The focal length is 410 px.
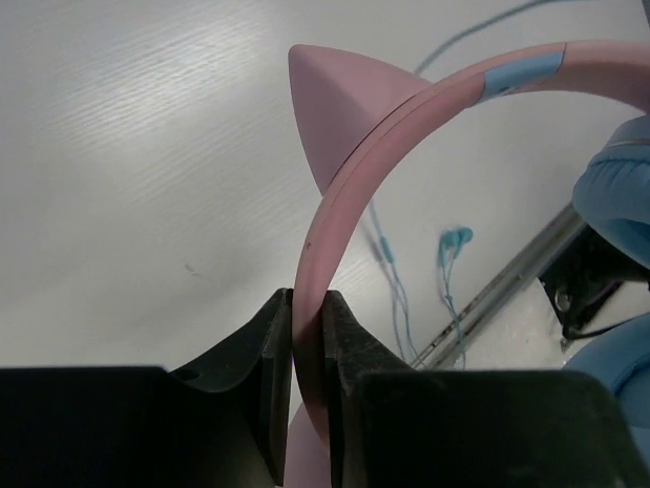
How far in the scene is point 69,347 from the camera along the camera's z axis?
0.855 ft

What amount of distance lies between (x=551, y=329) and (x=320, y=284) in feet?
1.453

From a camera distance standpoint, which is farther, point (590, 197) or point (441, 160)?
point (441, 160)

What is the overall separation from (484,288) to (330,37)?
0.282 meters

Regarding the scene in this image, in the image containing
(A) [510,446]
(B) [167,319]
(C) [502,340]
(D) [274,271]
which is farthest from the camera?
(C) [502,340]

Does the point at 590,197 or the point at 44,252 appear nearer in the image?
the point at 590,197

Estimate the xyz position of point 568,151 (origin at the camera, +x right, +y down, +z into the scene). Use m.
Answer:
(0.288, -0.109, 0.484)

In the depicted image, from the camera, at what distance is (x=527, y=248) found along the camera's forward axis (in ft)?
1.485

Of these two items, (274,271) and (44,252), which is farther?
(274,271)

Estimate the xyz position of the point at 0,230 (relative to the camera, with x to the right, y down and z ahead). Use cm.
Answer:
(-19.6, -0.8, 24.5)

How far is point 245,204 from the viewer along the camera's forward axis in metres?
0.312

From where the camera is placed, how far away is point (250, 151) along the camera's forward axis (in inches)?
12.36

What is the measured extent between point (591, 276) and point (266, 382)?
52.4cm

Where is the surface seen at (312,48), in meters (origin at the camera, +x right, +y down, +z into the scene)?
(-0.004, -0.065, 0.137)

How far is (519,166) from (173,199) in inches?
14.11

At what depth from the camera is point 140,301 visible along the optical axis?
0.916ft

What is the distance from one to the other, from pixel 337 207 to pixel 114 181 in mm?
210

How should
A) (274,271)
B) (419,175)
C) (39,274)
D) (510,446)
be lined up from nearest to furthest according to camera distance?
1. (510,446)
2. (39,274)
3. (274,271)
4. (419,175)

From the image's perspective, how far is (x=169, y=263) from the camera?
28.8 cm

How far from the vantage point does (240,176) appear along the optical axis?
0.311 meters

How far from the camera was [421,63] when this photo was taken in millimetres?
386

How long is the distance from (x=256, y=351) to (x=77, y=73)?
10.32 inches

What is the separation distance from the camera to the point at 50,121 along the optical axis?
25.7 centimetres
